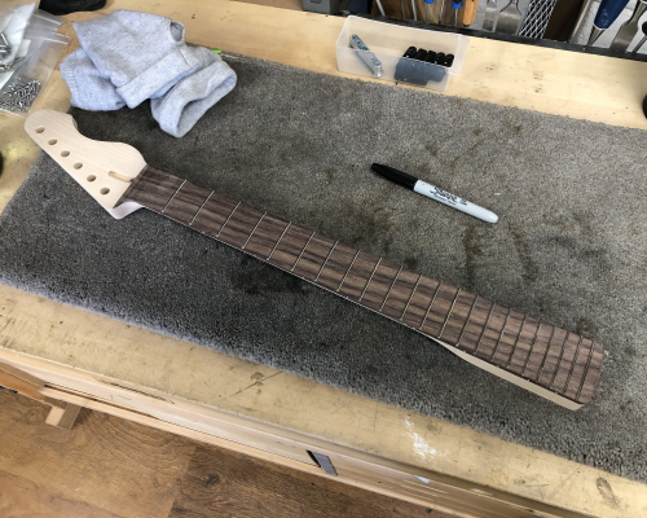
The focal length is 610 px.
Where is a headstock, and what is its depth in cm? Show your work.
Location: (88, 159)
Opposite edges: (31, 114), (140, 206)
Apparent size = sqrt((140 - 31)**2 + (206 - 114)**2) = 143 px
Actual size ~ 15.2 cm
Depth = focal length * actual size / apparent size = 610 * 15.2 / 143 = 64.8 cm
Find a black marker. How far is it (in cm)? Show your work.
Location: (434, 193)
Opposite edges: (370, 166), (497, 220)
Apparent size = sqrt((497 - 370)**2 + (220 - 166)**2) = 138 px
Actual size ~ 14.2 cm
Depth = focal length * actual size / apparent size = 610 * 14.2 / 138 = 62.8 cm
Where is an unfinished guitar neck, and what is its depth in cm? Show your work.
Location: (335, 266)
Opposite edges: (25, 126), (595, 378)
Apparent size = sqrt((595 - 25)**2 + (378 - 126)**2) = 623 px
Actual size ~ 58.9 cm
Depth = focal length * actual size / apparent size = 610 * 58.9 / 623 = 57.7 cm
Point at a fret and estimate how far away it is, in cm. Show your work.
Location: (566, 363)
Opposite edges: (555, 390), (576, 334)
Apparent size = sqrt((576 - 555)**2 + (390 - 334)**2) = 60 px
Actual size ~ 5.2 cm
Depth = focal length * actual size / apparent size = 610 * 5.2 / 60 = 52.9 cm
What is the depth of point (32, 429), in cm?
94.4
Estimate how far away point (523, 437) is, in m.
0.54
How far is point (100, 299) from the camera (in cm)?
60.6
